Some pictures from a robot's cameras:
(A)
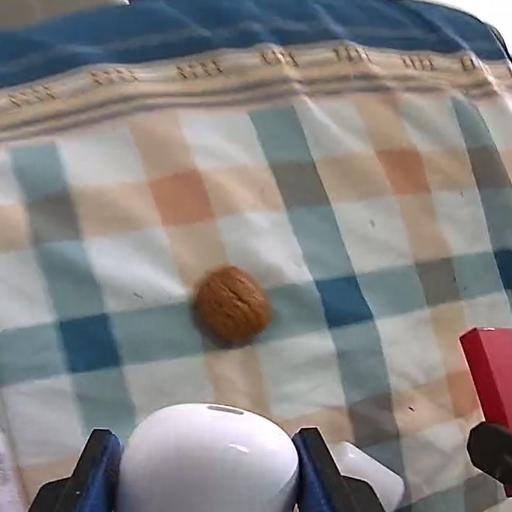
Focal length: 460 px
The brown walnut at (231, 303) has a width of 4.2 cm.
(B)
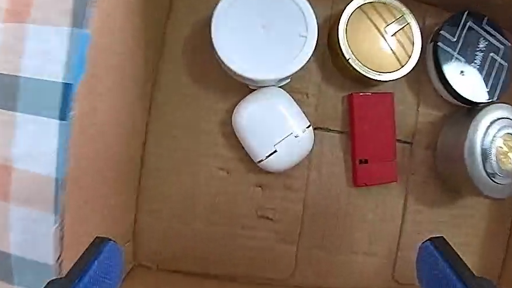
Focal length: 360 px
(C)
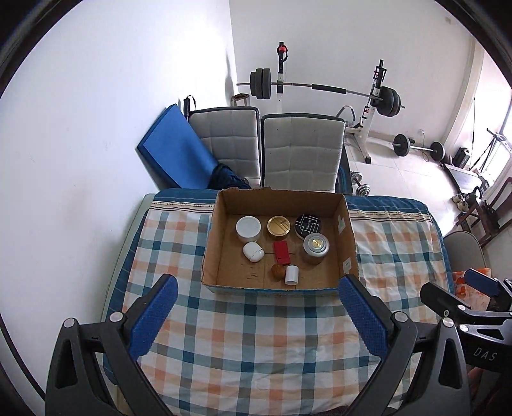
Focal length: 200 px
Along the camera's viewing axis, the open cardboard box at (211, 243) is 43.1 cm out.
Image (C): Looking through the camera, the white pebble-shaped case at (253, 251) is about 48.2 cm away.
